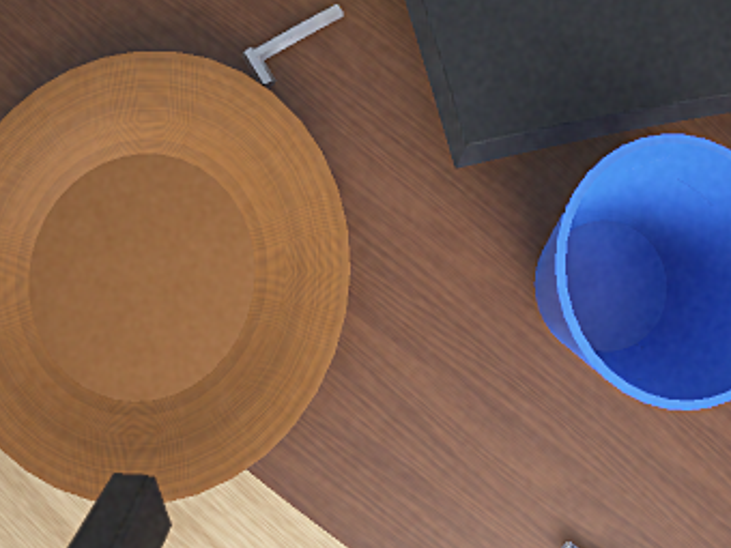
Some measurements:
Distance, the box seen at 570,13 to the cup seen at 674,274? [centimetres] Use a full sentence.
The estimated distance from the cup seen at 674,274 to the box seen at 570,13 is 11.8 centimeters.
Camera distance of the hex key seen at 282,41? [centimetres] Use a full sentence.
The z-distance from the camera to the hex key seen at 282,41 is 28.3 centimeters.
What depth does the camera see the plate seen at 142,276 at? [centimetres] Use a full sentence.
In camera coordinates, the plate seen at 142,276 has a depth of 27.8 centimeters.
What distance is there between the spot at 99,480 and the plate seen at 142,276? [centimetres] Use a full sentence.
The straight-line distance between the spot at 99,480 and the plate seen at 142,276 is 8.6 centimeters.
